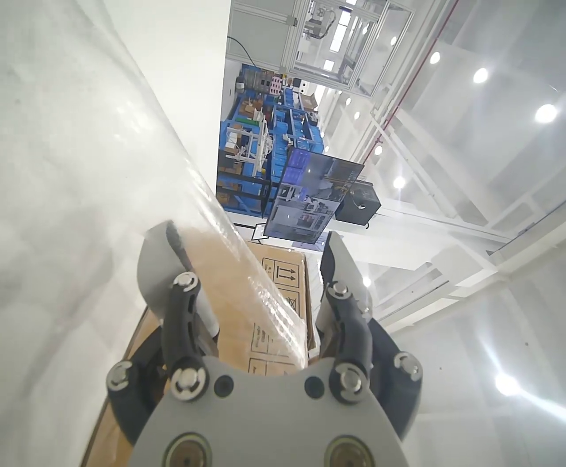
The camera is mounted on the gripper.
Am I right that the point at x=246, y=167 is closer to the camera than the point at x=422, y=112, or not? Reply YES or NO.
YES
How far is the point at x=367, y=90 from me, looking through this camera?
about 2.92 metres
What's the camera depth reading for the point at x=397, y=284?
about 4.95 metres
